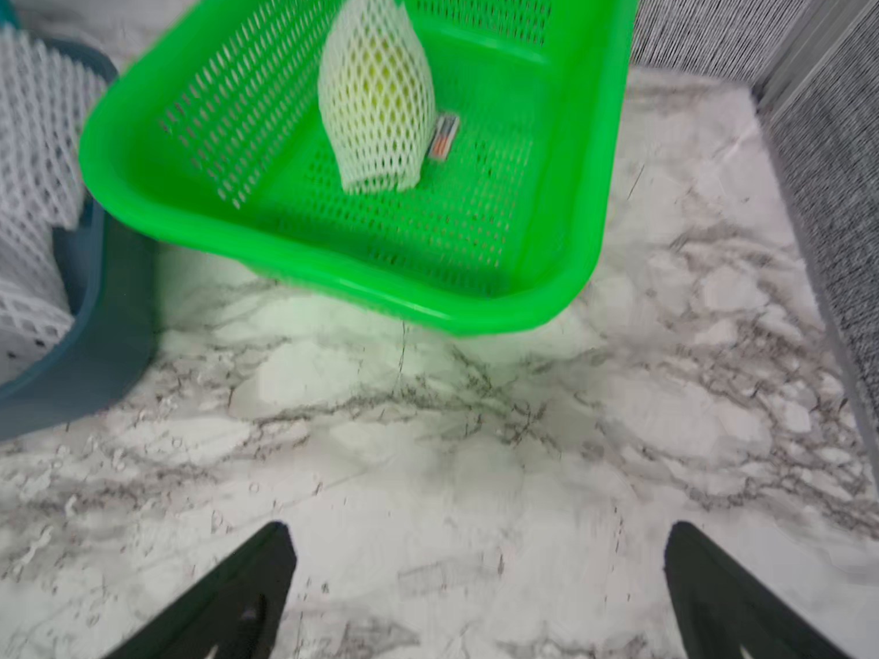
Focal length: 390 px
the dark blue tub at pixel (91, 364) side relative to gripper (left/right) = left
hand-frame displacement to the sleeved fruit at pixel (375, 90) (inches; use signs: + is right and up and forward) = [-3.0, 4.1, 9.5]
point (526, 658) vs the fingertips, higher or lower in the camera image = lower
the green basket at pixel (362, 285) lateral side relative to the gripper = left
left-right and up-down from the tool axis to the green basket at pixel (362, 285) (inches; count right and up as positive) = [-2.2, 1.0]
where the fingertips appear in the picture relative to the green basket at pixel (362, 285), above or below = below
